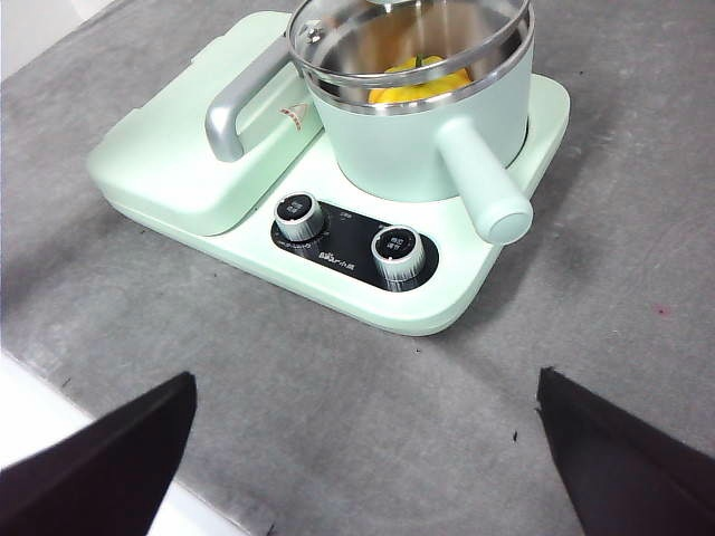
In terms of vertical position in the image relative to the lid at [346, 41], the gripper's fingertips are further down.
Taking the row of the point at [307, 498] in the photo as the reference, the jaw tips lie above it.
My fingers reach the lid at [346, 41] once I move 15 mm left, 92 mm up and 298 mm forward.
